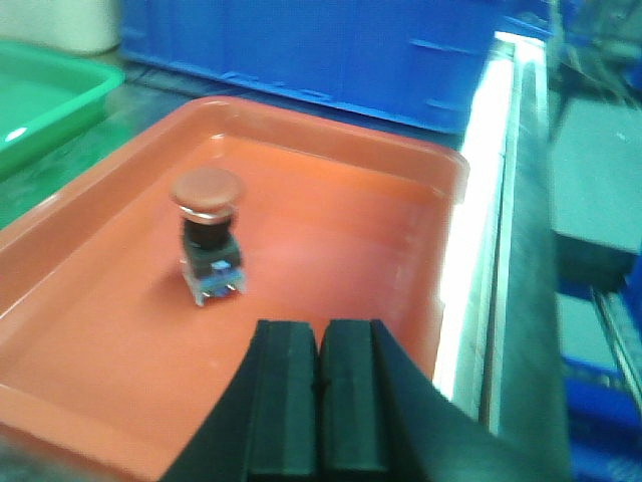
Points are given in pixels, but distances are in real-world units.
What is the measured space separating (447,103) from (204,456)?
1.509ft

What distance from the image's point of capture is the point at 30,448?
0.215 metres

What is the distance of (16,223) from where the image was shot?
29.2 cm

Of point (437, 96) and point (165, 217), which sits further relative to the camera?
point (437, 96)

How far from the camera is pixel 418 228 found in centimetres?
37.6

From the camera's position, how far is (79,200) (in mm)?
323

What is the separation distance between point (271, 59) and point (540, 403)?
413 mm

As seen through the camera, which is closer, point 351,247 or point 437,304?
point 437,304

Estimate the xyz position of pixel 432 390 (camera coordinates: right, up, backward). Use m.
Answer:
(0.019, -0.028, -0.086)

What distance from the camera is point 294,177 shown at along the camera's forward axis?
419 millimetres

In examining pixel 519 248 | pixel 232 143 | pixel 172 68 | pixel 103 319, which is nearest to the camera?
pixel 103 319

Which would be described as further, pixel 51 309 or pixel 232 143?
pixel 232 143

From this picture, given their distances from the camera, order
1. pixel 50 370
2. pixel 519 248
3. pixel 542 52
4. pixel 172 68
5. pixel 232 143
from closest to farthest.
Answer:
1. pixel 50 370
2. pixel 519 248
3. pixel 232 143
4. pixel 172 68
5. pixel 542 52

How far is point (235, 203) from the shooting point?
0.261 m

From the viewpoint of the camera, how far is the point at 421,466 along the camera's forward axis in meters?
0.065

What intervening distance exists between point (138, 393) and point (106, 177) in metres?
0.163

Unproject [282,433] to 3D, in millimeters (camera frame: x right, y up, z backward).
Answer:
(-6, -33, -78)

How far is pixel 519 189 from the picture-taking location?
39.7cm

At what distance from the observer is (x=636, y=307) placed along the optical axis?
70.7 cm

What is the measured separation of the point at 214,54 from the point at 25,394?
413mm

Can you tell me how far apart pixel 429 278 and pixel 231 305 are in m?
0.120

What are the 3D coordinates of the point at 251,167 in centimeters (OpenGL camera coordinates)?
(-5.9, 5.0, -42.5)

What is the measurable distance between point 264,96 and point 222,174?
29.2 centimetres
